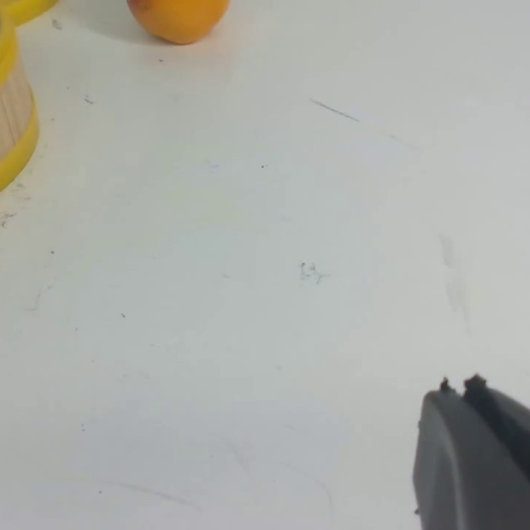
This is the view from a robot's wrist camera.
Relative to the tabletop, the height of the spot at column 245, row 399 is 0.0 cm.
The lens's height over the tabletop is 21.6 cm.
